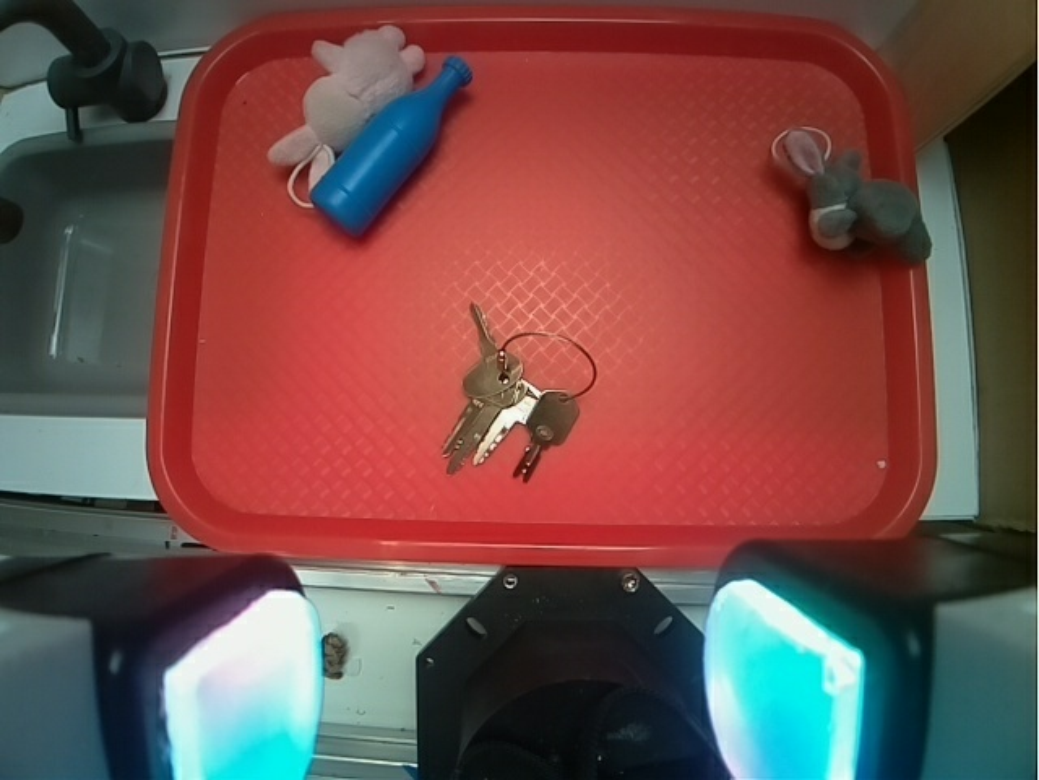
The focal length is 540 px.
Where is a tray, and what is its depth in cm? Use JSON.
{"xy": [245, 486], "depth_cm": 29.5}
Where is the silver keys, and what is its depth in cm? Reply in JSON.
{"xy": [512, 408], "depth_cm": 29.2}
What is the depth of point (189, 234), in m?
0.303
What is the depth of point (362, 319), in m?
0.298
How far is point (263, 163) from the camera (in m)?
0.314
